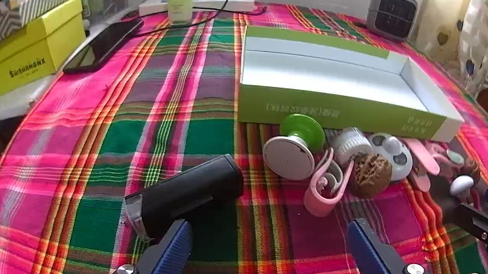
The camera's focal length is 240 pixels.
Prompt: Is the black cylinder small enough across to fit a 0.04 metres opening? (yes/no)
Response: Yes.

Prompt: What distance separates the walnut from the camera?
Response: About 0.141 metres.

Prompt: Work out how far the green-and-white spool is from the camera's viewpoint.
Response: About 0.138 metres.

